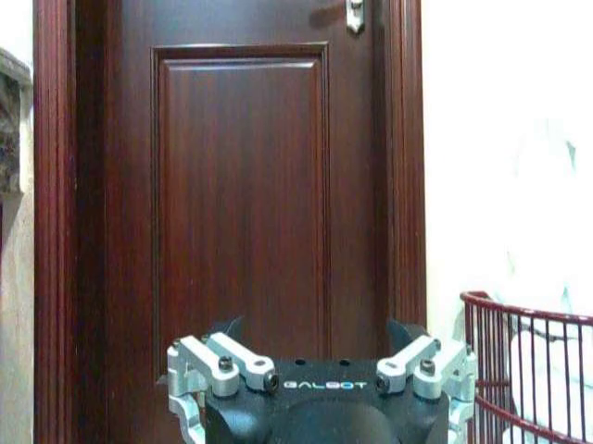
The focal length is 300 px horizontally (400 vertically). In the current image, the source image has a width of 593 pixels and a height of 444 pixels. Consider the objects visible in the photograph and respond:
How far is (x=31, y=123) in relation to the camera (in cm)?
63.9

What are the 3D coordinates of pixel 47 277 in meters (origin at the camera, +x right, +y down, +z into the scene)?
(-0.533, 0.082, 0.623)

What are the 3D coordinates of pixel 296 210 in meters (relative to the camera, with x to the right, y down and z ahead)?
(-0.013, -0.028, 0.751)

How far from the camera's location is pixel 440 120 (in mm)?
659

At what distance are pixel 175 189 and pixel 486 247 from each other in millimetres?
729

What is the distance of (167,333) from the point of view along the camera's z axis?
2.429ft

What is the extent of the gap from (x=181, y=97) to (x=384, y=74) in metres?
0.495

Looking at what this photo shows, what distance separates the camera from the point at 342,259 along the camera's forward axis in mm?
749

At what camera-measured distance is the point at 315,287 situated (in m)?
0.748

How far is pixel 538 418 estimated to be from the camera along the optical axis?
0.479 metres

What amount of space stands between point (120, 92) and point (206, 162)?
0.251 metres

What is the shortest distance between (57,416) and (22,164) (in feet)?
1.330

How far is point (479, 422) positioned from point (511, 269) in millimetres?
255

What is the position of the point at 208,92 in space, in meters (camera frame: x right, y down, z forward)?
(-0.235, -0.252, 0.754)

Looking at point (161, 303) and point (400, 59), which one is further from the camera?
point (161, 303)

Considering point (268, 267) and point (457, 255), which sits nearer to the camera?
point (457, 255)

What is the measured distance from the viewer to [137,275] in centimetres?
73.8

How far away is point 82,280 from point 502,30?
3.362 ft

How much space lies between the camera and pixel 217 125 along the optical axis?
2.468ft

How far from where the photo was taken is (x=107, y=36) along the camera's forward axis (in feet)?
2.443
